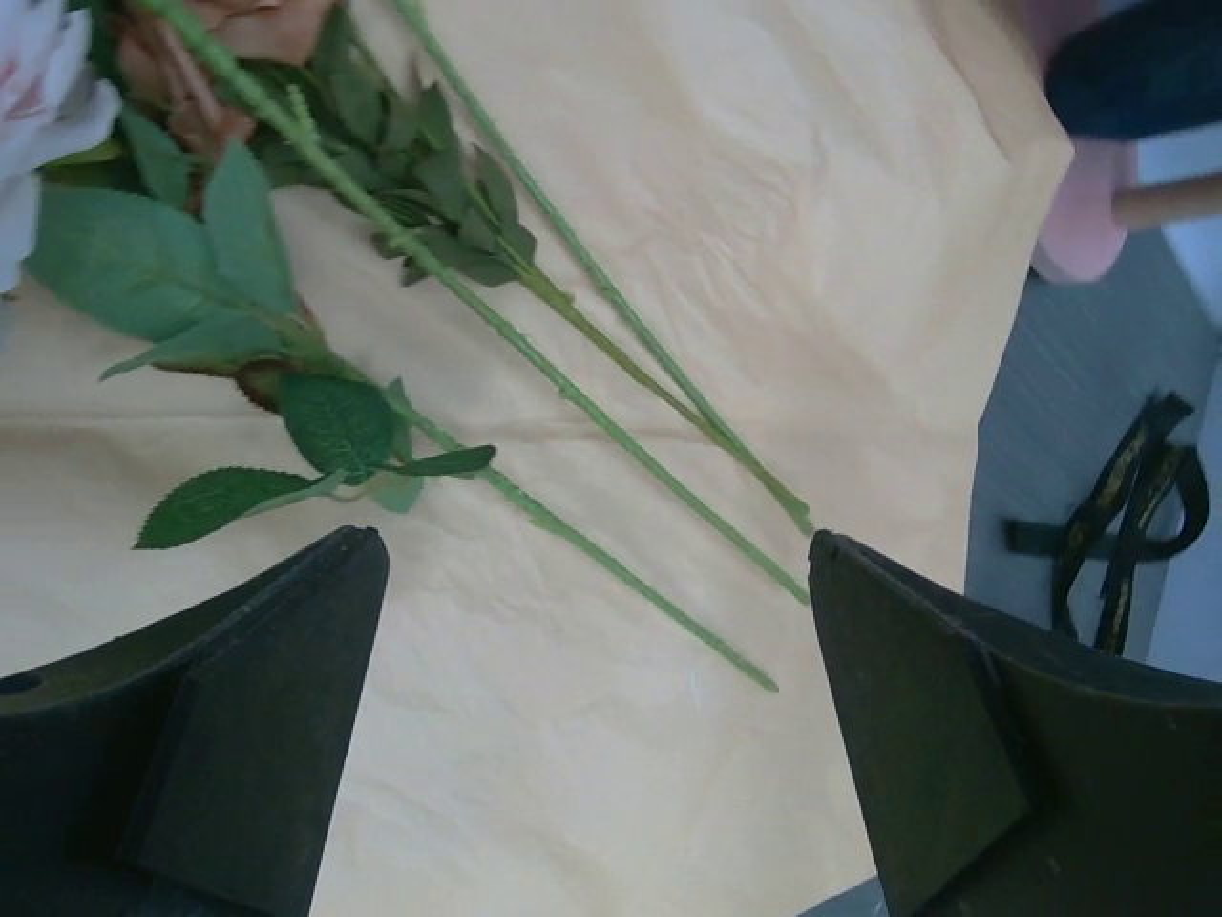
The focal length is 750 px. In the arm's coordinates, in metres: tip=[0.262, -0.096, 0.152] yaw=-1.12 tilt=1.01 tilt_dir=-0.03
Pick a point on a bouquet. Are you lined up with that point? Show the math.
Bouquet: at (159, 115)
Where the gripper would land if lowered vertically: (361, 507)
Offset right in the picture ≈ -0.062 m
Offset up in the picture ≈ 0.108 m
Picture right, in the arm's axes = (cos(yaw), sin(yaw)) = (cos(-1.12), sin(-1.12)) = (0.436, -0.900)
Picture up, in the arm's axes = (-sin(yaw), cos(yaw)) = (0.900, 0.436)
Move = offset right · picture right + offset up · picture up = -0.062 · (0.436, -0.900) + 0.108 · (0.900, 0.436) = (0.070, 0.103) m
Target = tip + move = (0.262, -0.096) + (0.070, 0.103) = (0.332, 0.007) m
Length of the move = √(0.070² + 0.103²) = 0.125 m
Lined up (within 0.02 m)? 0.125 ≥ 0.02, so no
